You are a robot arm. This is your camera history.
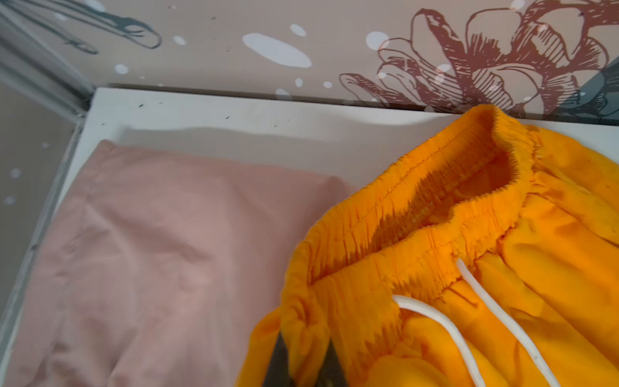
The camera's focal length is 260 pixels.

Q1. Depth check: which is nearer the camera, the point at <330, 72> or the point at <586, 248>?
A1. The point at <586, 248> is nearer.

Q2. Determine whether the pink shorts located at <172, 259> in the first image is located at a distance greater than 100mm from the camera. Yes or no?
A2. Yes.

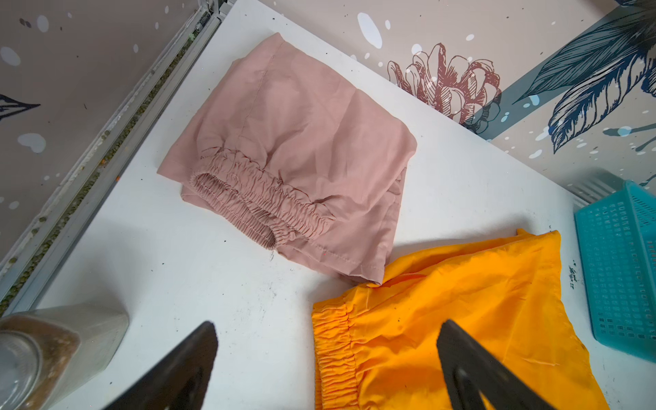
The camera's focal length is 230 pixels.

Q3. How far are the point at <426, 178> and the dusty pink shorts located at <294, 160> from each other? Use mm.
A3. My estimate is 263mm.

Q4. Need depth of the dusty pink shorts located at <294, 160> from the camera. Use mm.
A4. 297mm.

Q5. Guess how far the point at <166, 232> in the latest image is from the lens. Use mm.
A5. Looks like 259mm.

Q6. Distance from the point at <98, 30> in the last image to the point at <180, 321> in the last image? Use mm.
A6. I'd say 307mm.

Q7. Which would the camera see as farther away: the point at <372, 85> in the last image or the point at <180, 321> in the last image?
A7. The more distant is the point at <372, 85> in the last image.

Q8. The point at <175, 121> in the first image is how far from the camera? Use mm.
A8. About 283mm from the camera.

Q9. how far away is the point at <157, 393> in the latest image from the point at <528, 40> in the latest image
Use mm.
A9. Approximately 564mm.

